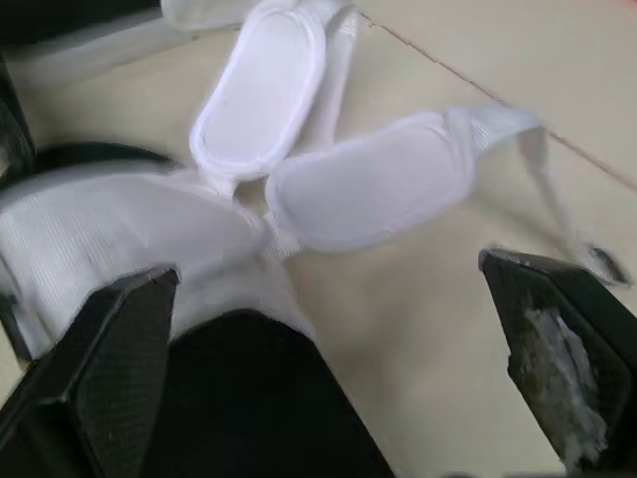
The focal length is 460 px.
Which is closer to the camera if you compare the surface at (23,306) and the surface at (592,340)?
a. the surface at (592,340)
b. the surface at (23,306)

a. the surface at (592,340)

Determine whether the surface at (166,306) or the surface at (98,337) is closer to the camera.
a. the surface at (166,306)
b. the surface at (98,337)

b. the surface at (98,337)

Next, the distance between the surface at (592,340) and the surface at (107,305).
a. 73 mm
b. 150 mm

a. 73 mm

